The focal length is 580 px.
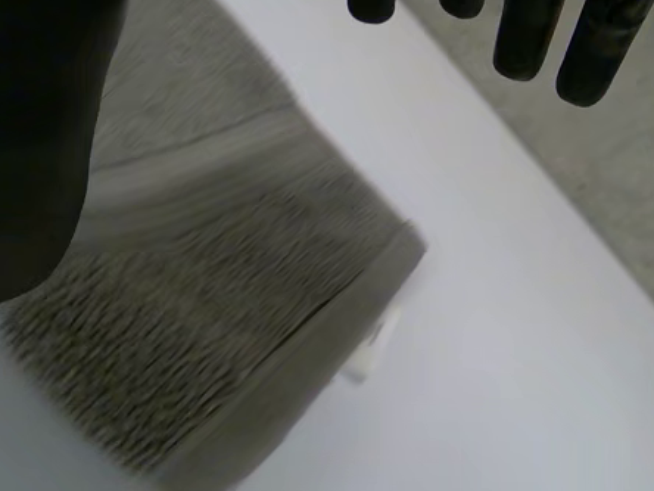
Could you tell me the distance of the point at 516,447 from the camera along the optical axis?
0.935 ft

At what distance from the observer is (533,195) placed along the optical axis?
51.0 centimetres

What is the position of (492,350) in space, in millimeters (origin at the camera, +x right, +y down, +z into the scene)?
(92, 58, 321)

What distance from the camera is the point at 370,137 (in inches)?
15.18

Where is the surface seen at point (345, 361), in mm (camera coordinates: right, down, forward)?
(8, 49, 250)

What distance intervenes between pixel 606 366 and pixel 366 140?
0.23 m

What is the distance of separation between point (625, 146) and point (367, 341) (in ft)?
1.27

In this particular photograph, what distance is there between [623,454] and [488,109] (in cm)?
33.9

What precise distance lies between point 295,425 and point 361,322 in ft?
0.22

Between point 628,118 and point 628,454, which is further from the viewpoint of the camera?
point 628,118

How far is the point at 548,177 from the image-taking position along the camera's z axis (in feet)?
1.84

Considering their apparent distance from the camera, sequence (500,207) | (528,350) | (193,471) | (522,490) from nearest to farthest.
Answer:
(193,471), (522,490), (528,350), (500,207)

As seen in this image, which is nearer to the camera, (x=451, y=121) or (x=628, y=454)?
(x=628, y=454)

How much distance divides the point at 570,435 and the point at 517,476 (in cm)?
6.7

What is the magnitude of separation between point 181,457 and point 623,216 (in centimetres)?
49.3

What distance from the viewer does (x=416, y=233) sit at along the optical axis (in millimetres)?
345

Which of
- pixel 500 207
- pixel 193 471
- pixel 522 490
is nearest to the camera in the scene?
pixel 193 471

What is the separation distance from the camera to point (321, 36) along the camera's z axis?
42.8 centimetres

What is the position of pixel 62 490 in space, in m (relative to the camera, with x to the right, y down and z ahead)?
(-0.071, 0.066, 0.160)

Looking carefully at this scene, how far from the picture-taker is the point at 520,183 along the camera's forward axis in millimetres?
506

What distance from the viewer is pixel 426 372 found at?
276 mm

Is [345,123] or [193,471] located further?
[345,123]

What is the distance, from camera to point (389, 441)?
9.32 inches
